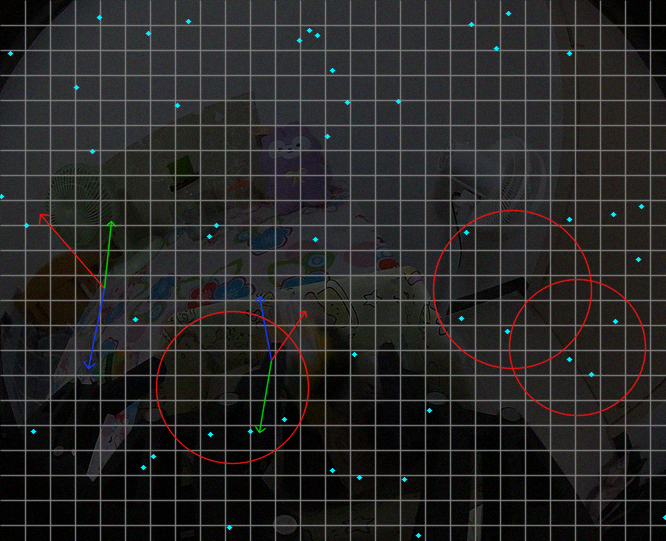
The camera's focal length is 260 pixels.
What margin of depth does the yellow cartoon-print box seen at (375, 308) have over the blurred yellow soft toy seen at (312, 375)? 4 centimeters
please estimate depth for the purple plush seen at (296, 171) 47 centimeters
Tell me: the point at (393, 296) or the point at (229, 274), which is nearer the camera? the point at (393, 296)
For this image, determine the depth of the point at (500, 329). 99 centimeters
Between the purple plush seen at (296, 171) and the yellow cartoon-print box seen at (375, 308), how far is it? 39 centimeters
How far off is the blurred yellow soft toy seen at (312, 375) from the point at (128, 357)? 29 centimeters
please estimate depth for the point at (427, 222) 75 centimeters
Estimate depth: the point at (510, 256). 93 centimeters
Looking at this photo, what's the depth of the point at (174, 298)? 37 centimeters
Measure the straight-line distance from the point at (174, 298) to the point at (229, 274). 11 centimeters
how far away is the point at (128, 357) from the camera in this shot 26 centimeters
